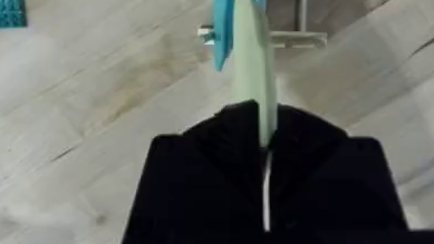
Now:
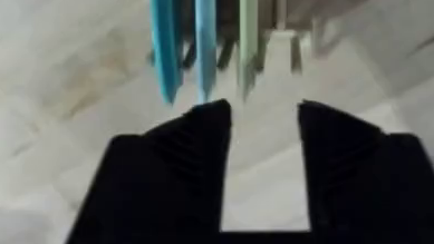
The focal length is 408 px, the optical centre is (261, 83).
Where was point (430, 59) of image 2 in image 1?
[425, 61]
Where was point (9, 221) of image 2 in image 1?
[32, 237]
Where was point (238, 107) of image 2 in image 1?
[264, 106]
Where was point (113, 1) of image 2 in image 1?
[169, 12]
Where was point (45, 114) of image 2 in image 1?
[92, 116]
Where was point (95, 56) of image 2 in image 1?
[147, 59]
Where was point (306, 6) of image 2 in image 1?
[324, 16]
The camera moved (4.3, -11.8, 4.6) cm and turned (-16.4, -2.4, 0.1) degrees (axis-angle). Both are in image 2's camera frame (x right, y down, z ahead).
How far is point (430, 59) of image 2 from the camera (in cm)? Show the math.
In image 1: (425, 61)
Lens distortion: small
With the camera's turn undone = (425, 61) rotated by (16.4, 2.4, -0.1) degrees = (456, -63)
Parallax in y = -63 - 59 = -122 px
Pixels from centre = -63 - 83 = -146 px
Depth = (focal length * move down - pixels from centre * move ahead) / parallax = (408 * (-11.8) - (-146) * 4.6) / (-122) = (-4814.4 - (-671.6)) / (-122) = -4142.8 / (-122) = 34.0 cm
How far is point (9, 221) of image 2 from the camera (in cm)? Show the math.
In image 1: (32, 237)
Lens distortion: small
With the camera's turn undone = (32, 237) rotated by (16.4, 2.4, -0.1) degrees = (67, 112)
Parallax in y = 112 - 221 = -109 px
Pixels from centre = 112 - 83 = 29 px
Depth = (focal length * move down - pixels from centre * move ahead) / parallax = (408 * (-11.8) - 29 * 4.6) / (-109) = (-4814.4 - 133.4) / (-109) = -4947.8 / (-109) = 45.4 cm
